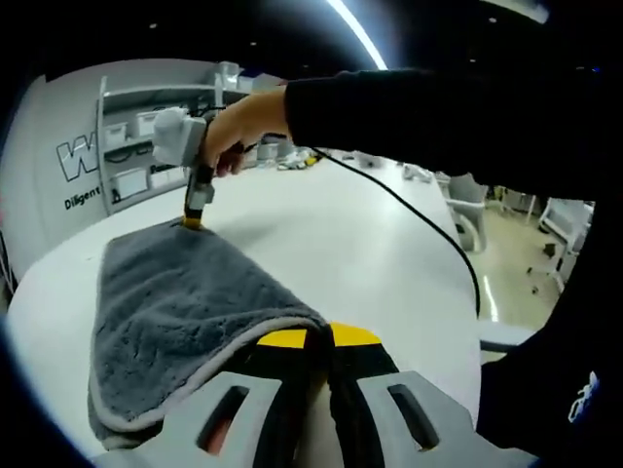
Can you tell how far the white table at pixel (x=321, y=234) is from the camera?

29.3 centimeters, roughly.

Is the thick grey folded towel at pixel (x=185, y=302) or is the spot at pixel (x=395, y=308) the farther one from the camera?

The spot at pixel (x=395, y=308), by depth.

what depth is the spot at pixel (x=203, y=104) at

Roughly 215.3 centimeters from the viewpoint.

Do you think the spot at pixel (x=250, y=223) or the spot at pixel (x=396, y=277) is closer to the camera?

The spot at pixel (x=396, y=277) is in front.

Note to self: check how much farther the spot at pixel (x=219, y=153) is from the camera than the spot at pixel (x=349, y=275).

About 3.7 centimeters further away.

